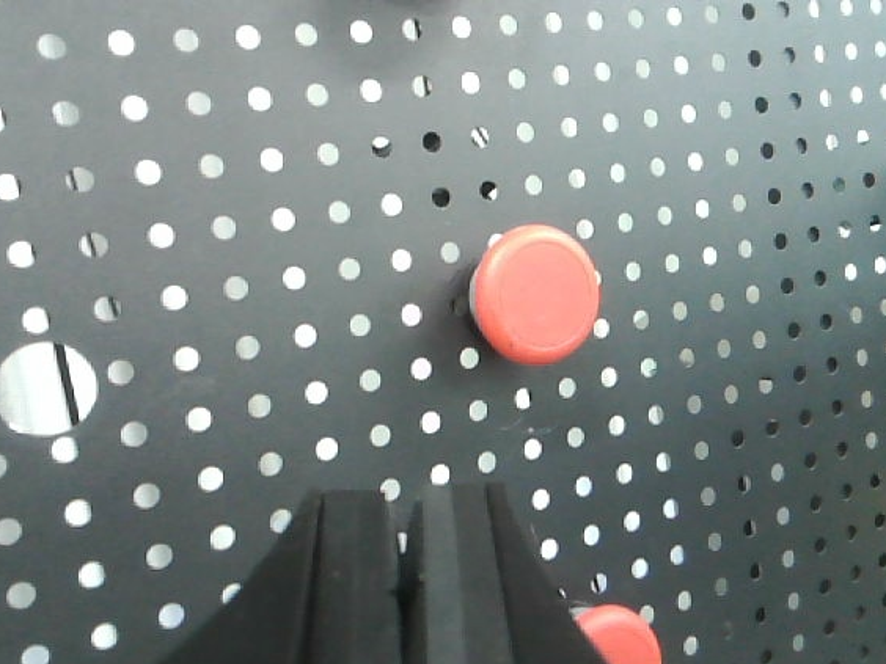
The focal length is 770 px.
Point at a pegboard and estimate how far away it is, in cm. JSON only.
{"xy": [225, 207], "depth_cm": 20.3}
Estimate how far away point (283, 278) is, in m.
0.209
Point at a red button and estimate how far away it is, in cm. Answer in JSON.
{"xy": [533, 294], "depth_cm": 21.5}
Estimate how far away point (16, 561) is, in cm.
18.6
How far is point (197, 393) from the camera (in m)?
0.201
